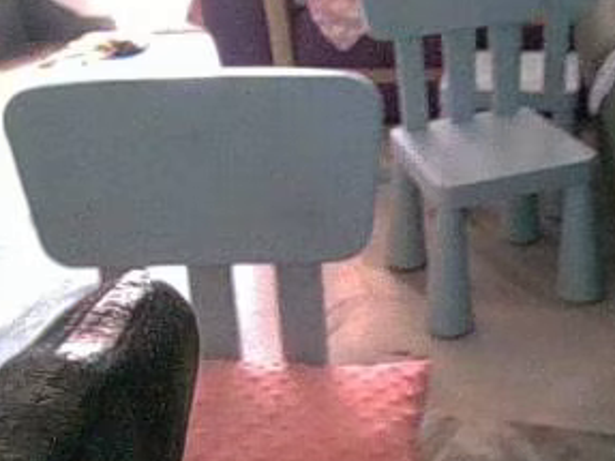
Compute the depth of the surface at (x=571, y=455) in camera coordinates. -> 1232 millimetres
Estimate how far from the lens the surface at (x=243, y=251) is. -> 900 millimetres
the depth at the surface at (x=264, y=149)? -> 867 millimetres
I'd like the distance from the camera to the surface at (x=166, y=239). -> 906 millimetres
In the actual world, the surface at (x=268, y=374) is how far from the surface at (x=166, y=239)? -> 172 millimetres
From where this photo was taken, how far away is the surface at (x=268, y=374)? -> 877 millimetres
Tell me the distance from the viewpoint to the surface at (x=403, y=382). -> 853 millimetres
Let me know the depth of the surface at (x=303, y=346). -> 913 millimetres
